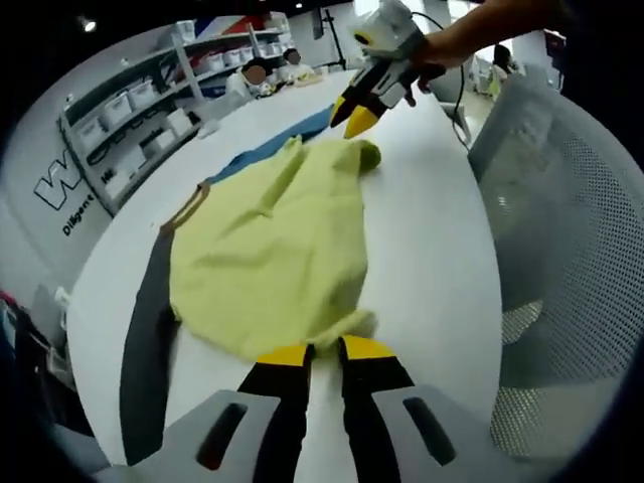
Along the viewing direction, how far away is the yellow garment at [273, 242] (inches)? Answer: 8.5 in
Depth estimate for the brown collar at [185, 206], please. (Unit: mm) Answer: 346 mm
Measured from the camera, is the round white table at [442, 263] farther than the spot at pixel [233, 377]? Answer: yes
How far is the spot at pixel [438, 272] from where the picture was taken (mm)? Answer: 165 mm
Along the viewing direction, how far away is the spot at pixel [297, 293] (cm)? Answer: 17.7 cm
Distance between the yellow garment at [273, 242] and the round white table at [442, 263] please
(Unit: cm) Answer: 16.6 cm
